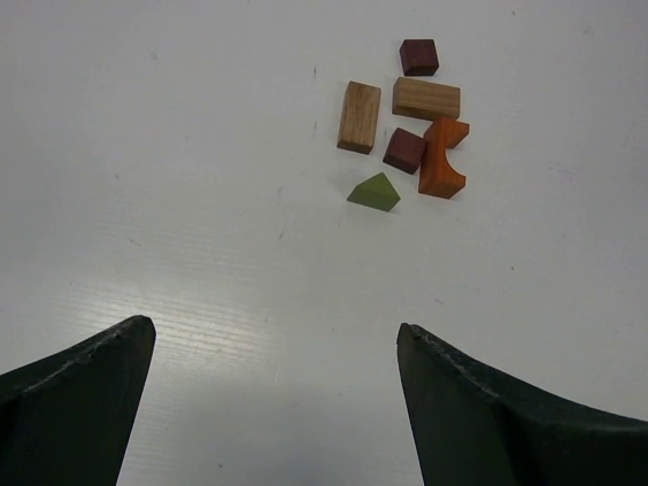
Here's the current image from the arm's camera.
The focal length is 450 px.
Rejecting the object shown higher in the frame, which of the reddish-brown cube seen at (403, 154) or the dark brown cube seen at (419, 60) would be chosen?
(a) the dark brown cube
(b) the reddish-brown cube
b
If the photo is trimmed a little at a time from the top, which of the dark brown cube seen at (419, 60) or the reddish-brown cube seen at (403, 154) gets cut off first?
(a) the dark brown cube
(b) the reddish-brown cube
a
